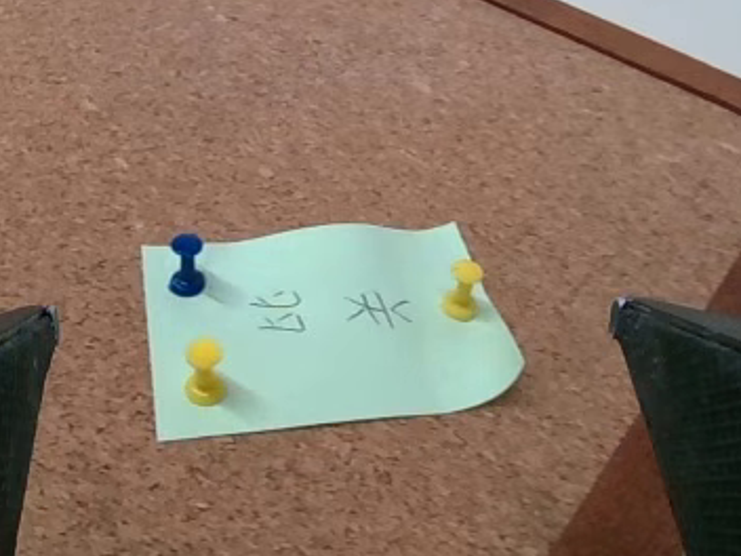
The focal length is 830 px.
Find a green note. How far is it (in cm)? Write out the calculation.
Location: (333, 329)
Endpoints: (149, 343), (493, 308)
Size in pixels = √((493 - 149)² + (343 - 308)²) = 346 px
Physical size ≈ 7.5 cm
Depth = focal length · physical size / size in pixels = 830 · 7.5 / 346 = 18.0 cm
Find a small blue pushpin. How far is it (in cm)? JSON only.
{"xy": [188, 281], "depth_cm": 17.7}
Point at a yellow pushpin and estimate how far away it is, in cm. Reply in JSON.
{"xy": [207, 390], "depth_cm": 15.8}
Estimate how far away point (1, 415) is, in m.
0.081
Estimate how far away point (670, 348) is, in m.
0.088
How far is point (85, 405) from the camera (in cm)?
15.6
